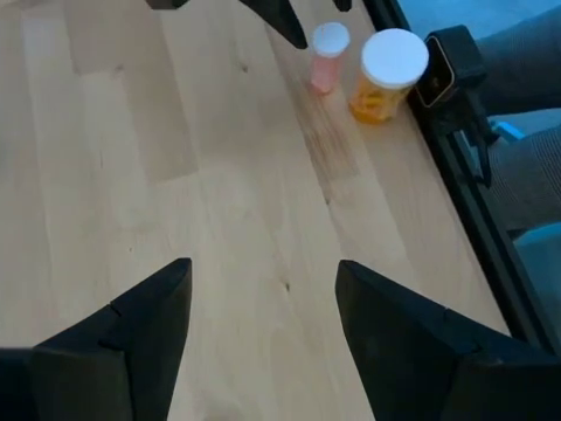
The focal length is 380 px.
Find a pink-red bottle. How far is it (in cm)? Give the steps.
Position in the image: (330, 41)
Edges: (314, 57), (342, 58)
Span in pixels = √((342 − 314)² + (58 − 57)²) = 28 px
Physical span ≈ 2.1 cm
Distance = focal length × physical span / span in pixels = 380 × 2.1 / 28 = 28.5 cm
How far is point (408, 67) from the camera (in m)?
0.260
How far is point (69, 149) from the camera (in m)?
0.347
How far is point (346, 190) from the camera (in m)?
0.312
